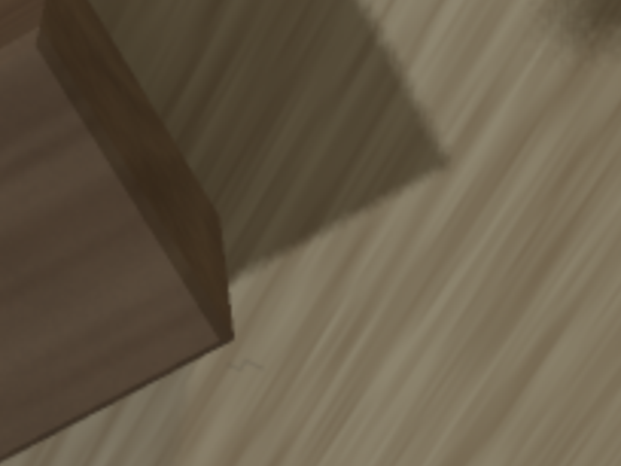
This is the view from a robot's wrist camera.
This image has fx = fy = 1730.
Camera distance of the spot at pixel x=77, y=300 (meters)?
About 0.184 meters.
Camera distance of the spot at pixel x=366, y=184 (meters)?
About 0.226 meters.
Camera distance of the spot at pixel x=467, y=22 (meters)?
About 0.220 meters.
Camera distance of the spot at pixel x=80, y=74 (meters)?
About 0.182 meters.
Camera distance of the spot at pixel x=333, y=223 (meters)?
About 0.227 meters.
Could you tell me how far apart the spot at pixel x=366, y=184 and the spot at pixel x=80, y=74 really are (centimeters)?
Estimated: 5.5 centimeters.
